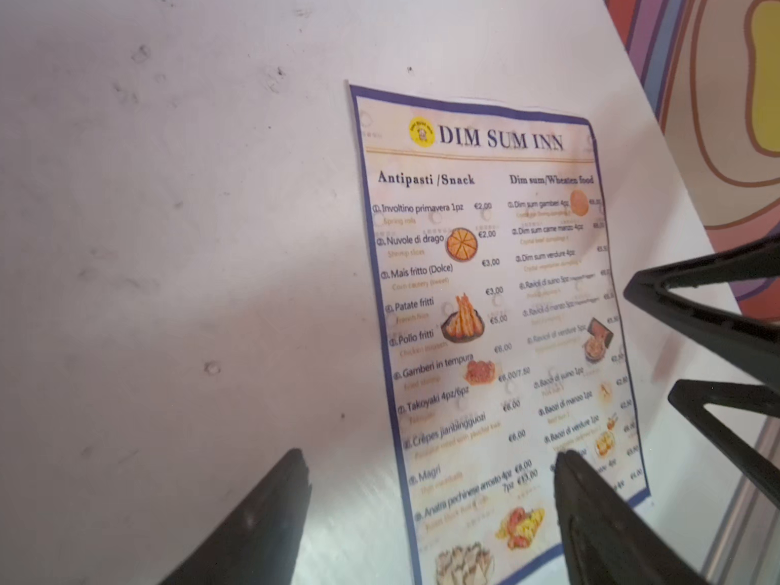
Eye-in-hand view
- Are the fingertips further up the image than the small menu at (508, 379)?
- no
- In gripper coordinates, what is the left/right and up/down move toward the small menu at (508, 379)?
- 1.5 in right, 0.9 in down
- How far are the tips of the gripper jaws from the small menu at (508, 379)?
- 2.9 in
